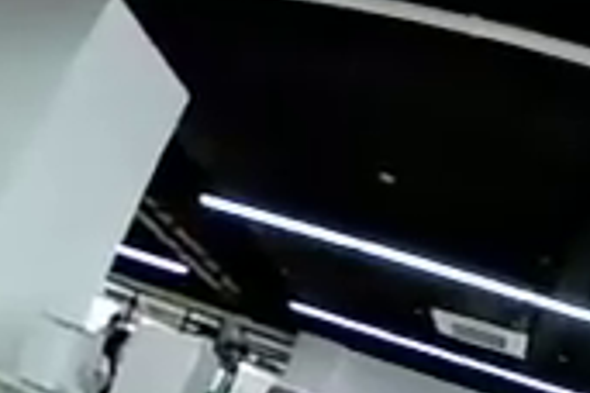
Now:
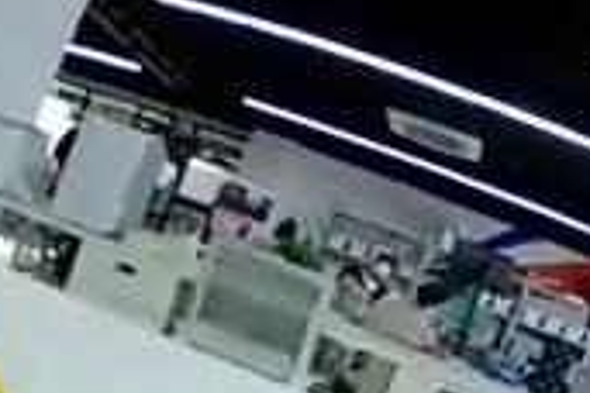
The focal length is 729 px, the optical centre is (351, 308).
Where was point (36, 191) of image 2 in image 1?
[88, 392]
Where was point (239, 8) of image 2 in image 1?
[284, 212]
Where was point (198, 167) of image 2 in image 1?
[247, 371]
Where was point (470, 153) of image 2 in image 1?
[516, 349]
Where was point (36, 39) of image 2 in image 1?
[85, 237]
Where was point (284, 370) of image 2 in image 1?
out of view
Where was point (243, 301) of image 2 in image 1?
out of view
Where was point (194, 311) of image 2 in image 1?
out of view
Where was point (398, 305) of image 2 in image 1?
out of view
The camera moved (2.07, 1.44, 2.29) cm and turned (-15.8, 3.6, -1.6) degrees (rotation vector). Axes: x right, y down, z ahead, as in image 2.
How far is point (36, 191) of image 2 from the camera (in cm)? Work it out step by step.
In image 1: (88, 392)
Lens distortion: too large to triangulate
Estimated depth ≈ 279.0 cm
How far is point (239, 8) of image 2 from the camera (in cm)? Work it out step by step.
In image 1: (284, 212)
Lens distortion: too large to triangulate
Estimated depth ≈ 449.6 cm
